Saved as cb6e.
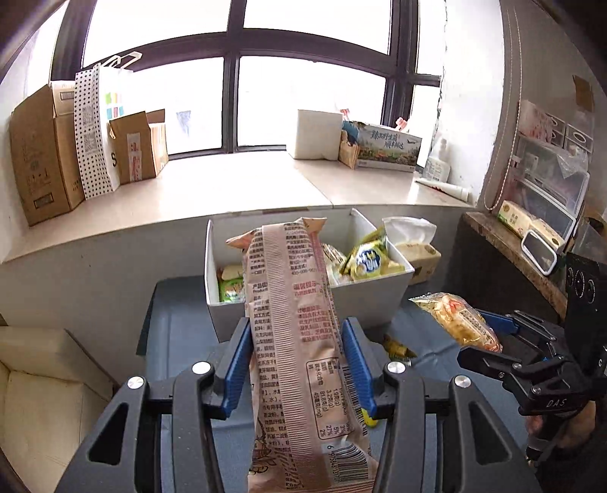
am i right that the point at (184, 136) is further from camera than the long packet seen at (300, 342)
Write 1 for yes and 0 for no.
1

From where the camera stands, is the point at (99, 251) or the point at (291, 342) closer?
point at (291, 342)

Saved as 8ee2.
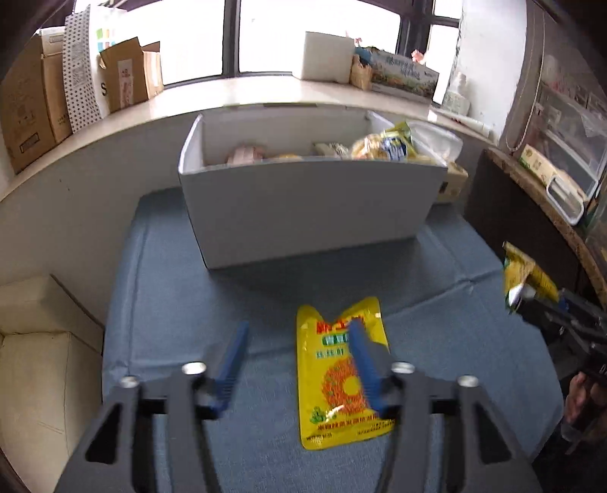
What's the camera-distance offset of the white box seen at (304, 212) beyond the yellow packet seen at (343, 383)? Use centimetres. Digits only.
5.6

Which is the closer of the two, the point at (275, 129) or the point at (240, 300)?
point at (240, 300)

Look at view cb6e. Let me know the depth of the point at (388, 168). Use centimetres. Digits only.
78.0

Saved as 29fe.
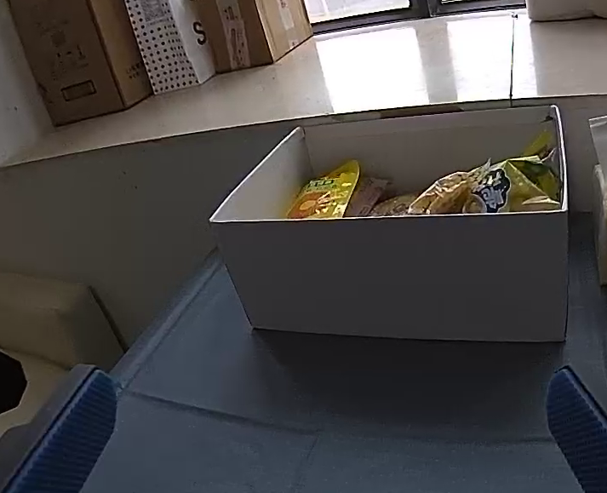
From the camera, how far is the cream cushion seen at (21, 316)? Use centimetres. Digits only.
96.1

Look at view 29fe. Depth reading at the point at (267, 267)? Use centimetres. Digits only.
44.5

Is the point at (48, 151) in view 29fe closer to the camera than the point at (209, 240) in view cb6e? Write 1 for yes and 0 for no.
0

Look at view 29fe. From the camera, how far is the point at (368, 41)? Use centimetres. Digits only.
86.9

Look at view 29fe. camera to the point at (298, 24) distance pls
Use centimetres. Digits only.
100.0

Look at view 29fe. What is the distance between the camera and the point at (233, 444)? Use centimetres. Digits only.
38.5

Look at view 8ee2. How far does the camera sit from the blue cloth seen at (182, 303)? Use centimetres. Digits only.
21.8

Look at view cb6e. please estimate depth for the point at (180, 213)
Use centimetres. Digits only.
38.5

